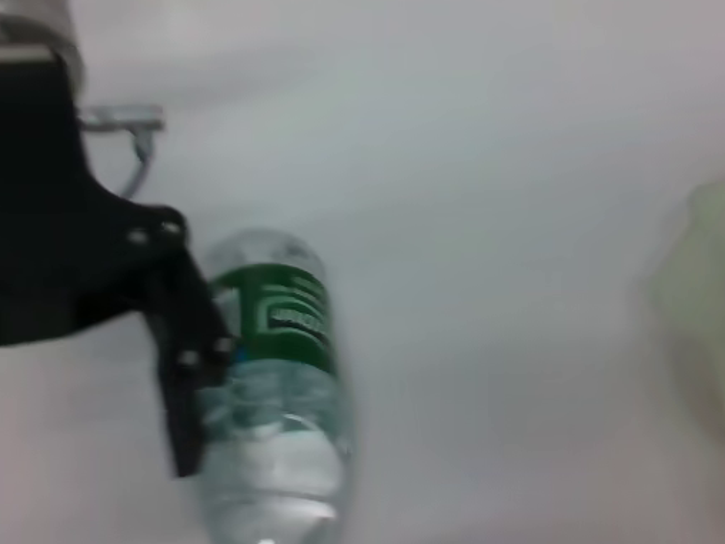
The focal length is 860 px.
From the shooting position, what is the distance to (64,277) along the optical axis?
0.760ft

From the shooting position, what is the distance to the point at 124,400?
39.0 cm

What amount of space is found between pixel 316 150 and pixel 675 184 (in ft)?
0.672

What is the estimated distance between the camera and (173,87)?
0.577 metres

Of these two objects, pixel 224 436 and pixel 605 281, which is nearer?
pixel 224 436

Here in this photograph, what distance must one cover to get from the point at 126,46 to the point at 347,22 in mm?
159

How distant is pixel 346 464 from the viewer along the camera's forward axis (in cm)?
34.9

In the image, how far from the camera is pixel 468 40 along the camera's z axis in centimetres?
59.2

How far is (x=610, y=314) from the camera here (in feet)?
1.328

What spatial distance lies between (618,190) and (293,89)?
0.222 meters

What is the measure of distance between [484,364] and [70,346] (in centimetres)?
19.5

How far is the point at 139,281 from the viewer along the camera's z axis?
0.245m

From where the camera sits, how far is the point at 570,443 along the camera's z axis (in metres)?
0.356

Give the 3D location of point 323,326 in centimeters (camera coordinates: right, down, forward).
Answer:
(-1.6, 2.2, 35.3)

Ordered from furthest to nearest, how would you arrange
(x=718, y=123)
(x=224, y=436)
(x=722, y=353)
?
(x=718, y=123) > (x=722, y=353) > (x=224, y=436)

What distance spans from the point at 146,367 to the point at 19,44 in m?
0.172

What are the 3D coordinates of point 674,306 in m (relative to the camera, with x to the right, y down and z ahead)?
(0.146, 0.016, 0.405)

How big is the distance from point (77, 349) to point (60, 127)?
0.589ft

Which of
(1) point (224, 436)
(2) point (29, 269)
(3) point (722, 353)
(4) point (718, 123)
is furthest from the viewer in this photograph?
(4) point (718, 123)

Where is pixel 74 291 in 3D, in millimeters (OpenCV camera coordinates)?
(-76, 5, 231)

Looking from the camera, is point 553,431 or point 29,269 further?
point 553,431

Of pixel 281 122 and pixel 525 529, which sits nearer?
pixel 525 529

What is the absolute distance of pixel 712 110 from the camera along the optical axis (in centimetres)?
51.3
